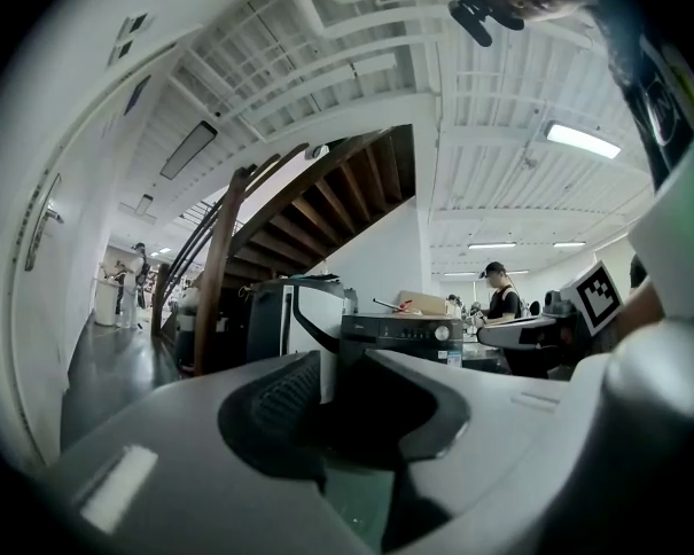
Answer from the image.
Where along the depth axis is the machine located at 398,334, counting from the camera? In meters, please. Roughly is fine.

0.78 meters.

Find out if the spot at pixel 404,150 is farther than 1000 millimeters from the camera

yes

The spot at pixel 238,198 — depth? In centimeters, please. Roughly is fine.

Close to 161 centimeters.

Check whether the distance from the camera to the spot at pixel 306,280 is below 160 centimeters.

yes

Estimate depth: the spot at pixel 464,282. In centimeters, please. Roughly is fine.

Roughly 488 centimeters.

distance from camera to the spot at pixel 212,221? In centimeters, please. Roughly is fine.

Roughly 174 centimeters from the viewpoint.

